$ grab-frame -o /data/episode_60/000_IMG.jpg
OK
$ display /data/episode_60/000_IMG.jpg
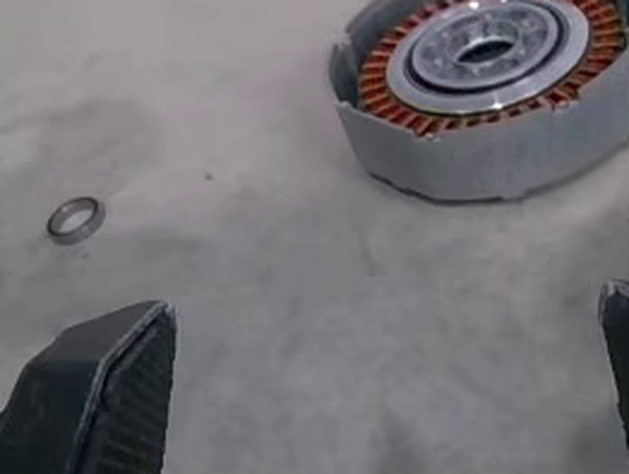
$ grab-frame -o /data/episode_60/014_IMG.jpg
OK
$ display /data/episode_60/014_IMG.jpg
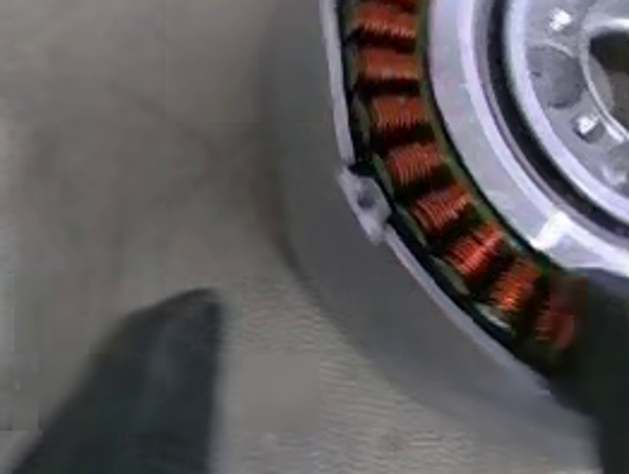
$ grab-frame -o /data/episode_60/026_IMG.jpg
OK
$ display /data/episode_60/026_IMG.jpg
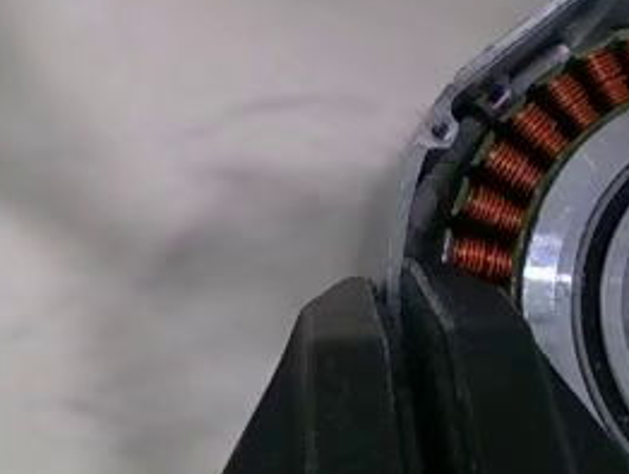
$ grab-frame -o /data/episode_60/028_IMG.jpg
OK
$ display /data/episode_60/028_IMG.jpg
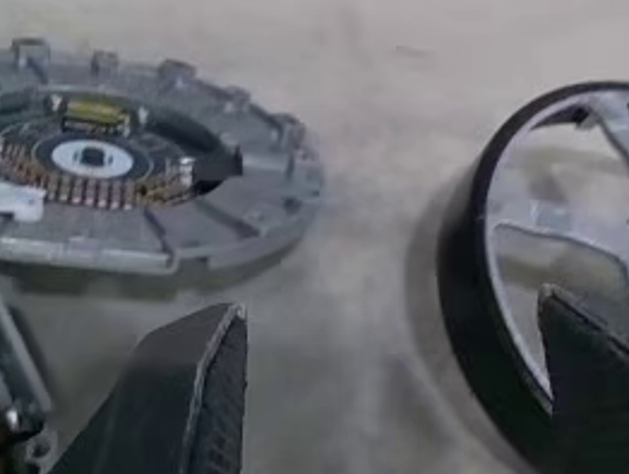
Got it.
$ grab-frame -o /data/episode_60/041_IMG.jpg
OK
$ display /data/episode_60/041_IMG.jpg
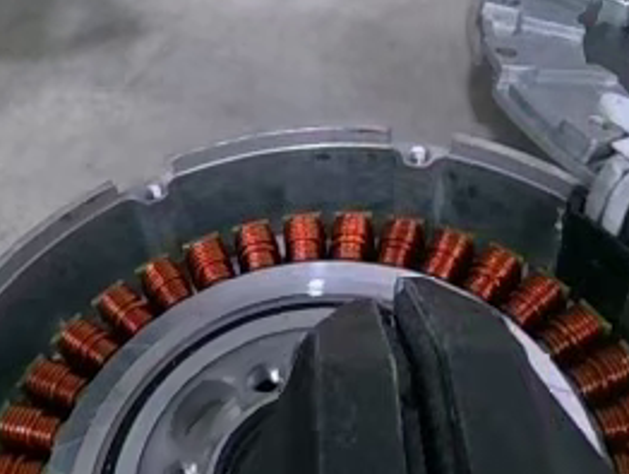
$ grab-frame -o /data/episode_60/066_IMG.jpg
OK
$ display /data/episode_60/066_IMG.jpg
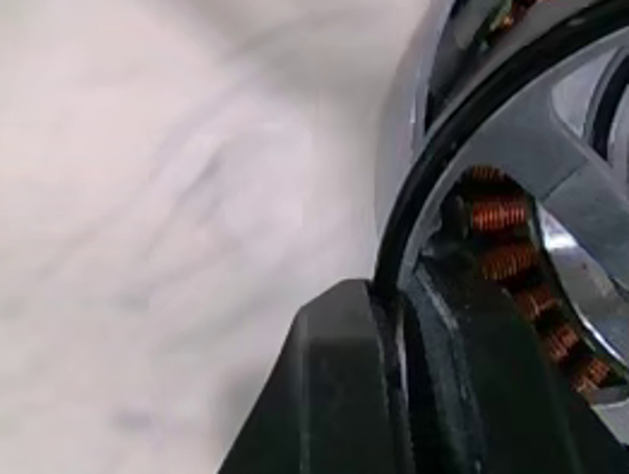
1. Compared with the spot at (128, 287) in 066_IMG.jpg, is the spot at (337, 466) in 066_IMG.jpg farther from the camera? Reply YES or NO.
NO
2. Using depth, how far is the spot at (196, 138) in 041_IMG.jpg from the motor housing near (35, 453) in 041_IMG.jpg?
Around 0.065 meters.
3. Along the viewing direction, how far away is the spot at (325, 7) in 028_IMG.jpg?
0.233 meters or so.
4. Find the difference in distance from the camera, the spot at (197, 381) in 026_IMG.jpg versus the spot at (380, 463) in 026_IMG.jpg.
Just about 0.068 meters.
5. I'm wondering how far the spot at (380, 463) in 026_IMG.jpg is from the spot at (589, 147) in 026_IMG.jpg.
The distance is about 0.057 meters.
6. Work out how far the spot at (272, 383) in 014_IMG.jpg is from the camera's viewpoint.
The camera is 0.115 meters from the spot at (272, 383) in 014_IMG.jpg.
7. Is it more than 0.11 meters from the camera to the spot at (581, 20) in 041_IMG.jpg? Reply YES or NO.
YES
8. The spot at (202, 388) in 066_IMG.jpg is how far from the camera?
0.148 meters from the camera.
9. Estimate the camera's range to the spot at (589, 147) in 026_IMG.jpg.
0.108 meters or so.
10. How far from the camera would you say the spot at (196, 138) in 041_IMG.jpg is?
Around 0.156 meters.
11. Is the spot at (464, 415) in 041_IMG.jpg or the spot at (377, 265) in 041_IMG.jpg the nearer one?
The spot at (464, 415) in 041_IMG.jpg is the nearer one.
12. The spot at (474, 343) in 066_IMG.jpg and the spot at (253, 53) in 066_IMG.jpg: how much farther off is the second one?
About 0.076 meters.
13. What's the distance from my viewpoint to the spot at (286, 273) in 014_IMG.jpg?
Maybe 0.121 meters.
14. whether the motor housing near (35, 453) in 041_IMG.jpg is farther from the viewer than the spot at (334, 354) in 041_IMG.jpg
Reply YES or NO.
YES
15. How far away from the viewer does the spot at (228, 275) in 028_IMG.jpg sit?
Depth: 0.174 meters.
